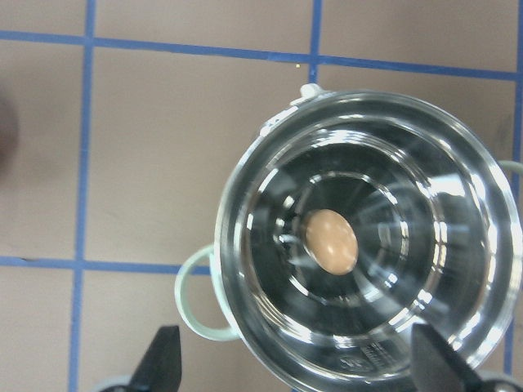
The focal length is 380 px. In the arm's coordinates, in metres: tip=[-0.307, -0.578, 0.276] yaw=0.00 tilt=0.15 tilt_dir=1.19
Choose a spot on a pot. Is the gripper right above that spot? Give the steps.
Pot: pixel (386, 161)
Spot straight below the gripper: (264, 262)
Error right in the image: about 0.123 m
Error up in the image: about 0.100 m
Image right, in the arm's axes = (cos(yaw), sin(yaw)) = (cos(0.00), sin(0.00)) = (1.000, 0.000)
Image up, in the arm's axes = (-sin(yaw), cos(yaw)) = (0.000, 1.000)
Move = error right * image right + error up * image up = 0.123 * (1.000, 0.000) + 0.100 * (0.000, 1.000) = (0.123, 0.100) m
Goal = tip + move = (-0.307, -0.578) + (0.123, 0.100) = (-0.184, -0.478) m
Length of the move = sqrt(0.123^2 + 0.100^2) = 0.159 m
Lined up (within 0.02 m)? 0.159 >= 0.02, so no
